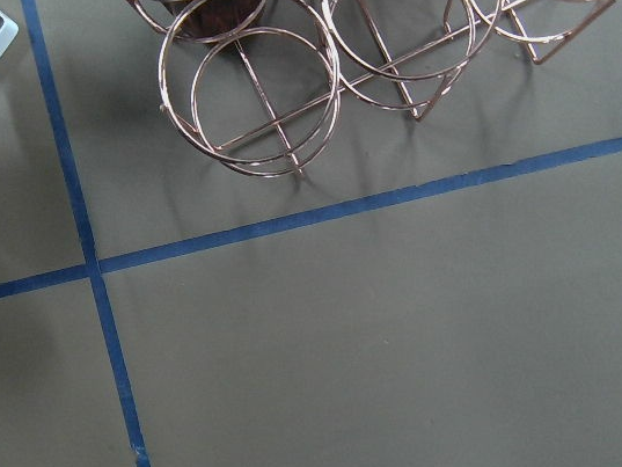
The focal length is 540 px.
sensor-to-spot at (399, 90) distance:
37.1 cm
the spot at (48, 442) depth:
38.4 cm
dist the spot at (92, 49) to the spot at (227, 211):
14.6 cm
